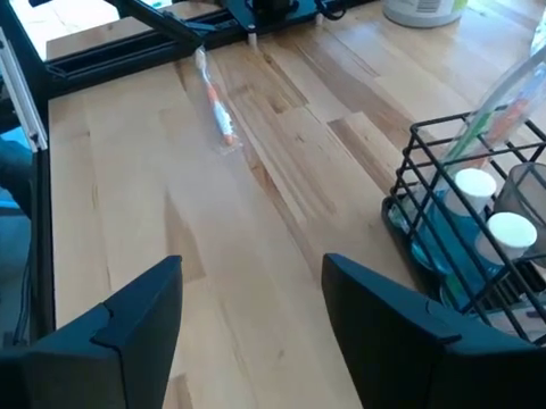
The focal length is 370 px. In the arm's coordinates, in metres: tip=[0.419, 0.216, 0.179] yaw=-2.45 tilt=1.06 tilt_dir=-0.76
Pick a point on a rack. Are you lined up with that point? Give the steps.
Rack: pixel (493, 305)
Going straight down, the gripper lands at: (293, 398)
Gap right in the picture ≈ 0.125 m
Gap up in the picture ≈ 0.037 m
Picture right, in the arm's axes = (cos(yaw), sin(yaw)) = (cos(-2.45), sin(-2.45)) = (-0.770, -0.638)
Picture up, in the arm's axes = (-sin(yaw), cos(yaw)) = (0.638, -0.770)
Move = gap right * picture right + gap up * picture up = 0.125 * (-0.770, -0.638) + 0.037 * (0.638, -0.770) = (-0.073, -0.108) m
Target = tip + move = (0.419, 0.216) + (-0.073, -0.108) = (0.346, 0.108) m
Distance to move = sqrt((-0.073)^2 + (-0.108)^2) = 0.130 m
Lined up (within 0.02 m)? 0.130 >= 0.02, so no
